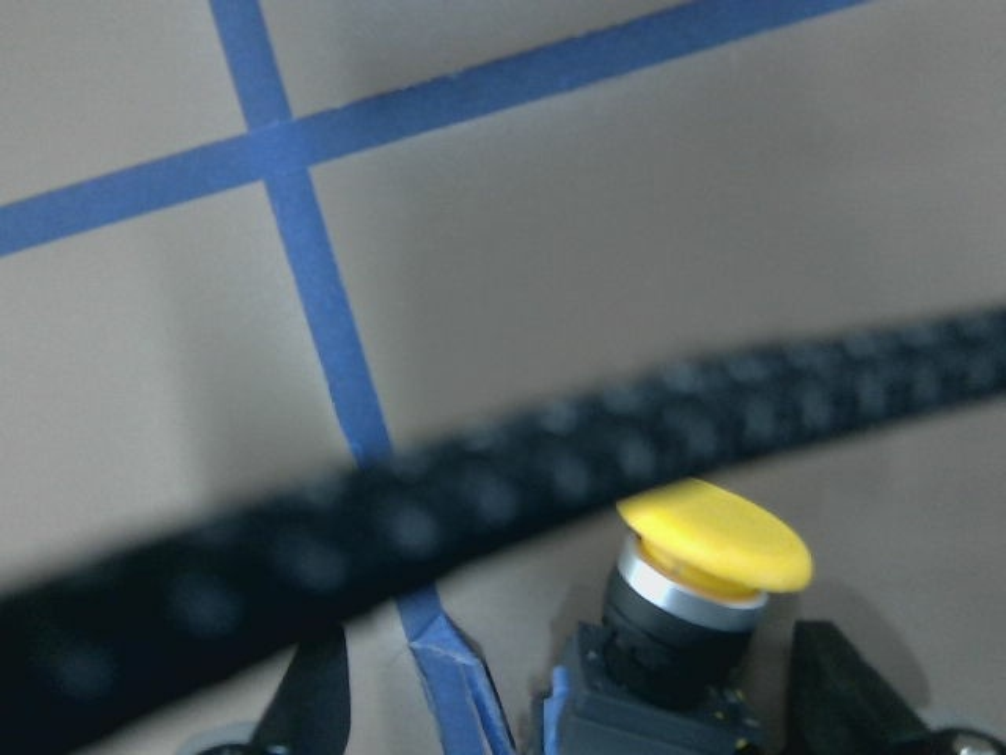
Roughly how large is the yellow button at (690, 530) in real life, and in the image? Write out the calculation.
Real size ≈ 3.7 cm
Endpoints: (625, 501), (809, 583)
Apparent size = √((809 − 625)² + (583 − 501)²) = 201 px
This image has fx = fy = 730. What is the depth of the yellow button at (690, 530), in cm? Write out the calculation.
Distance = focal length × real size / apparent size = 730 × 3.7 / 201 = 13.4 cm
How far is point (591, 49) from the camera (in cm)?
15.2
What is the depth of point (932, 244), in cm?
15.5
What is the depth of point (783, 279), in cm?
15.7
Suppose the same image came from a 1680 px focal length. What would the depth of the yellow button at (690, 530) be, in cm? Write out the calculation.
Distance = focal length × real size / apparent size = 1680 × 3.7 / 201 = 30.9 cm
